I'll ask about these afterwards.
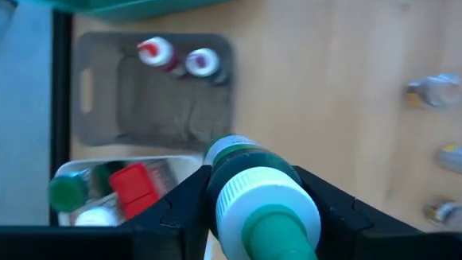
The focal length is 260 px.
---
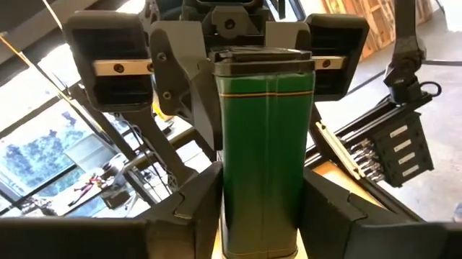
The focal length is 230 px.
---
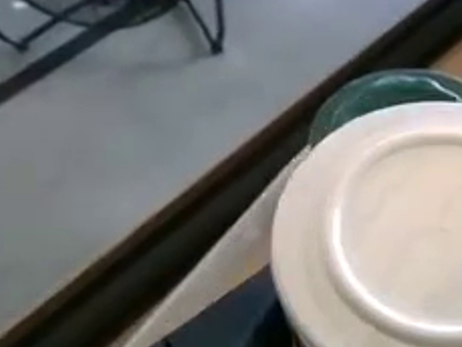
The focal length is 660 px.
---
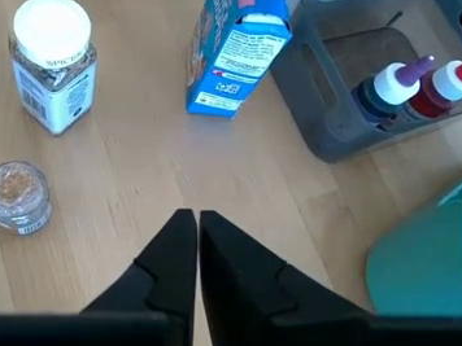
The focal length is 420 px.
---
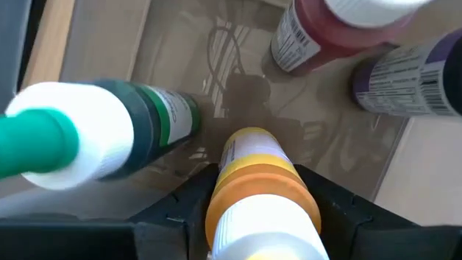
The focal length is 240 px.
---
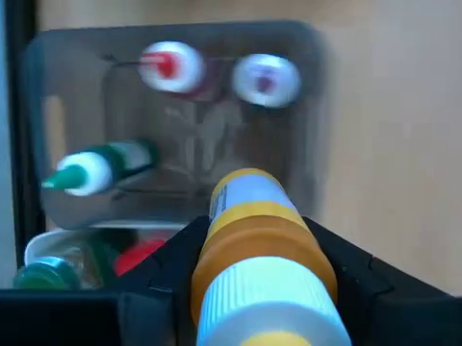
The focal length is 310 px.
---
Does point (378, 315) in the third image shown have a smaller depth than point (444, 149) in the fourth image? yes
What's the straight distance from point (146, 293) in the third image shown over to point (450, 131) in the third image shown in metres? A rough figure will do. 0.18
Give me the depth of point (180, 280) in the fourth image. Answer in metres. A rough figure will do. 0.07
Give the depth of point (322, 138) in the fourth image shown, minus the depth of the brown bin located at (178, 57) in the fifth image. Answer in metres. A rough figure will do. 0.22
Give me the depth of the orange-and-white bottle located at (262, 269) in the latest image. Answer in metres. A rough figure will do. 0.06
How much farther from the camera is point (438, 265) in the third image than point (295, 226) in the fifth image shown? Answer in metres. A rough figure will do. 0.02
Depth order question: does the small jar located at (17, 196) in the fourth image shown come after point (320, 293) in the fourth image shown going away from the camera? yes
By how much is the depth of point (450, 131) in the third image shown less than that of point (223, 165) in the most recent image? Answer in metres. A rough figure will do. 0.20
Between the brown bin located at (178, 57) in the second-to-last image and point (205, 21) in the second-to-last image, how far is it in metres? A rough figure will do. 0.03
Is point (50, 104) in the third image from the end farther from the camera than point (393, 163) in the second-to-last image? yes
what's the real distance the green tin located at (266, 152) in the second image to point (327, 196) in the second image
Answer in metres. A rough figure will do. 0.02
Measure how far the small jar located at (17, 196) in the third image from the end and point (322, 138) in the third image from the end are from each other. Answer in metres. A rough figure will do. 0.25
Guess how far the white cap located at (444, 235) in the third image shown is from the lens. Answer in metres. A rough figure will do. 0.08
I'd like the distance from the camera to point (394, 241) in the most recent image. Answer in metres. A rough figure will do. 0.28
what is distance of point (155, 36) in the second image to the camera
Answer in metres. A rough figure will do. 0.13
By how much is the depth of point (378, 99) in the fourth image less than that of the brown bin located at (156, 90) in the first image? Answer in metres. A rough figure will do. 0.05
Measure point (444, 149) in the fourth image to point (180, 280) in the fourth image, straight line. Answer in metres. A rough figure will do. 0.44
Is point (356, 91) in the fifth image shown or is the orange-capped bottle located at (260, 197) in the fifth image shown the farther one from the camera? point (356, 91) in the fifth image shown
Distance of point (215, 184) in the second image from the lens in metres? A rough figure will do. 0.08
